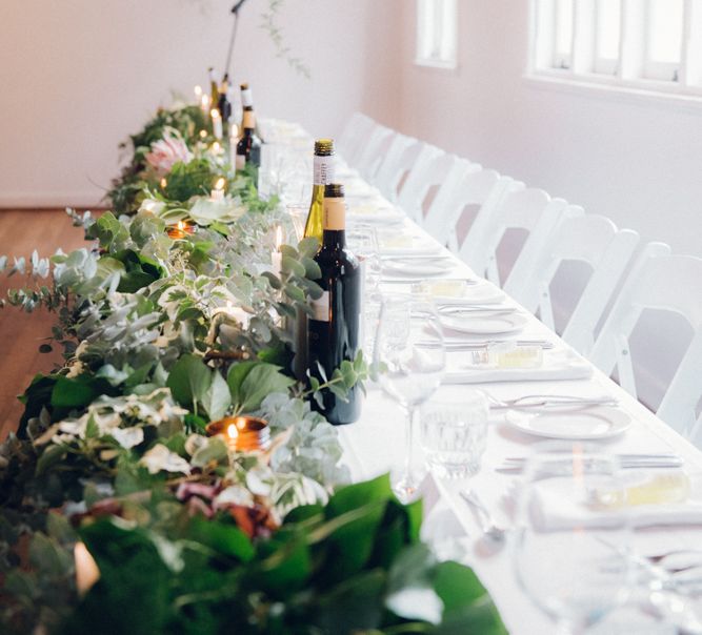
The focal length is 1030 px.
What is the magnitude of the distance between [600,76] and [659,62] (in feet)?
1.29

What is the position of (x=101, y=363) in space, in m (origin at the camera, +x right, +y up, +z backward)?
(-0.31, -0.06, -1.29)

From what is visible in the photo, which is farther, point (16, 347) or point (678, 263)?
point (16, 347)

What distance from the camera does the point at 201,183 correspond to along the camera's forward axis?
113 inches

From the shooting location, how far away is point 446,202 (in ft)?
14.0

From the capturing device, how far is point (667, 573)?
1.10 m

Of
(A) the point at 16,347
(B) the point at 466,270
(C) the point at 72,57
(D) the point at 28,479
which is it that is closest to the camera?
(D) the point at 28,479

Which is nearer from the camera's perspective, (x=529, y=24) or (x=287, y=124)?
(x=529, y=24)

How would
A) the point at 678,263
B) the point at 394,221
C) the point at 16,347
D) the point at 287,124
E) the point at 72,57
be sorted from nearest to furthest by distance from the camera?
the point at 678,263
the point at 394,221
the point at 16,347
the point at 287,124
the point at 72,57

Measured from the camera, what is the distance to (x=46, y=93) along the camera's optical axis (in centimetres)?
845

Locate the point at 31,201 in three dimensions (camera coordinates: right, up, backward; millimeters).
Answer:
(-2676, 973, -8633)

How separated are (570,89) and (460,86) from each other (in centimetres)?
212

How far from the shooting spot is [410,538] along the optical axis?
815 mm

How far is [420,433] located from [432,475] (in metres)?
0.12

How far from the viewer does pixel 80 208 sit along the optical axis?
28.5 ft

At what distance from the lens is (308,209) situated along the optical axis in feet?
7.15

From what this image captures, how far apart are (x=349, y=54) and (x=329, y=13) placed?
370 mm

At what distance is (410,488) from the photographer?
4.32 ft

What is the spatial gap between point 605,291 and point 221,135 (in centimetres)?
225

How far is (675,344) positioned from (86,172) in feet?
19.7

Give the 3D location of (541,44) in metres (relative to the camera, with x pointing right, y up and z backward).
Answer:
(0.98, 1.41, -5.33)

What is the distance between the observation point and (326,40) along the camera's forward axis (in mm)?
8594

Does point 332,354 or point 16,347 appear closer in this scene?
point 332,354
